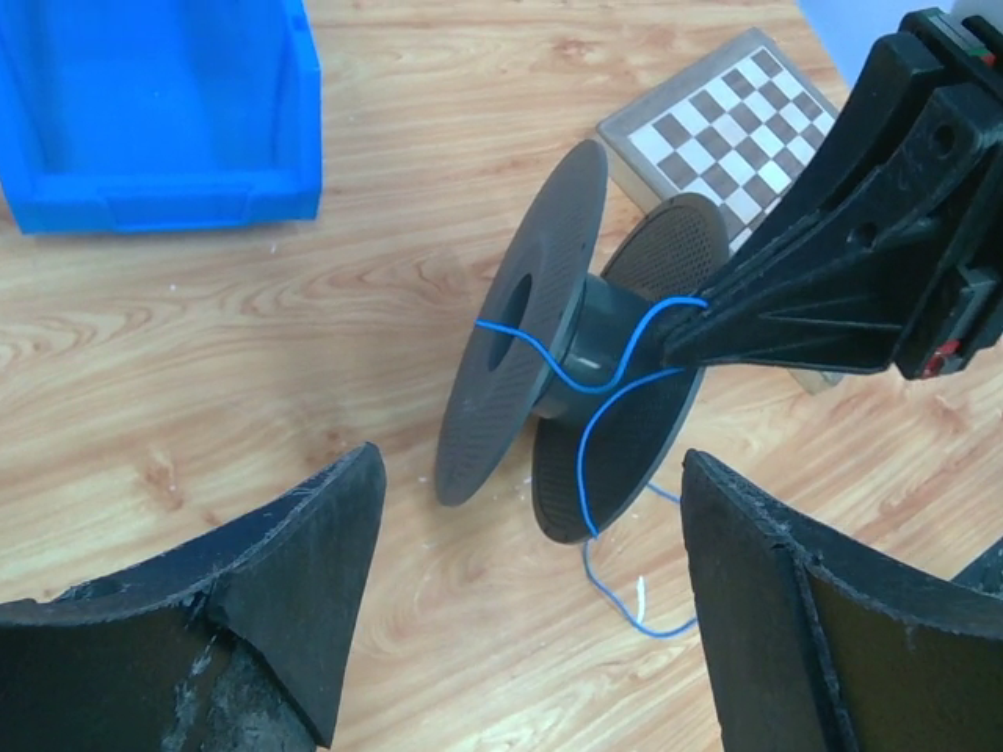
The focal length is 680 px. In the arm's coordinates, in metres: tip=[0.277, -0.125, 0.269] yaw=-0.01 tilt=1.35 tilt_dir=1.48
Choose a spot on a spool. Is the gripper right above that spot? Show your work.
Spool: pixel (641, 281)
Going straight down, the gripper lands at: (359, 606)
Offset right in the picture ≈ 0.115 m
Offset up in the picture ≈ 0.160 m
Picture right, in the arm's axes = (cos(yaw), sin(yaw)) = (cos(-0.01), sin(-0.01)) = (1.000, -0.010)
Picture up, in the arm's axes = (-sin(yaw), cos(yaw)) = (0.010, 1.000)
Move = offset right × picture right + offset up × picture up = 0.115 × (1.000, -0.010) + 0.160 × (0.010, 1.000) = (0.117, 0.159) m
New position = tip + move = (0.277, -0.125) + (0.117, 0.159) = (0.394, 0.034) m
Distance to move = √(0.117² + 0.159²) = 0.197 m
Lined up (within 0.02 m)? 0.197 ≥ 0.02, so no
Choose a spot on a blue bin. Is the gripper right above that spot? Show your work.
Blue bin: pixel (148, 97)
Going straight down, the gripper lands at: (359, 606)
Offset right in the picture ≈ -0.170 m
Offset up in the picture ≈ 0.299 m
Picture right, in the arm's axes = (cos(yaw), sin(yaw)) = (cos(-0.01), sin(-0.01)) = (1.000, -0.010)
Picture up, in the arm's axes = (-sin(yaw), cos(yaw)) = (0.010, 1.000)
Move = offset right × picture right + offset up × picture up = -0.170 × (1.000, -0.010) + 0.299 × (0.010, 1.000) = (-0.167, 0.301) m
New position = tip + move = (0.277, -0.125) + (-0.167, 0.301) = (0.110, 0.176) m
Distance to move = √((-0.167)² + 0.301²) = 0.344 m
Lined up (within 0.02 m)? 0.344 ≥ 0.02, so no
